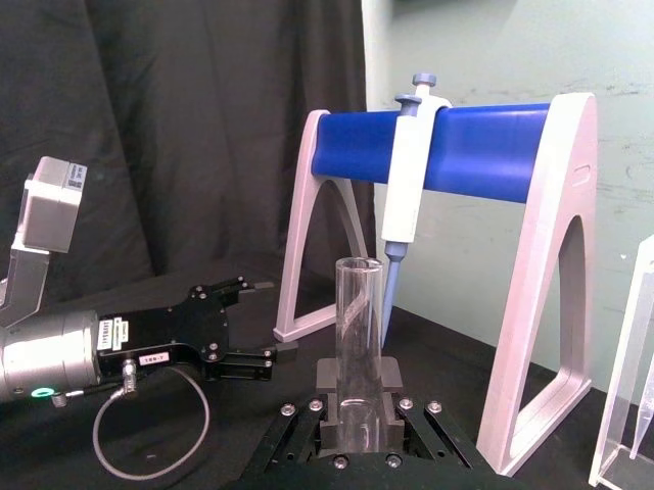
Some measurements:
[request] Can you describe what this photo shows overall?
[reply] A gripper holds a clear cylindrical tube in front of a stand with a blue crossbar and pale pink legs, where a white and blue pipette hangs. Another robot arm with a black gripper reaches in from the left. The work surface is dark, with a black curtain and a pale wall behind.
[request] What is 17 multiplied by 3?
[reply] 17 multiplied by 3 is 51.
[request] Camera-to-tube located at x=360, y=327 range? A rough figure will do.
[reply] ~140 millimetres
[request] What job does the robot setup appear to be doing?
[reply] It appears to be handling a clear tube for a lab pipetting task.
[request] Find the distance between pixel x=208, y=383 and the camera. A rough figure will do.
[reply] ~436 millimetres
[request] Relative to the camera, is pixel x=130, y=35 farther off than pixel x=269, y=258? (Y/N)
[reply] N
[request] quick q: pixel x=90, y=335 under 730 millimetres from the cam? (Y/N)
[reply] Y
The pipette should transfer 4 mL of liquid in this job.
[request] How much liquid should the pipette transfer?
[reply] The pipette should transfer 4 mL of liquid.
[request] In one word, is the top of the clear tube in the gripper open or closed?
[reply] Open
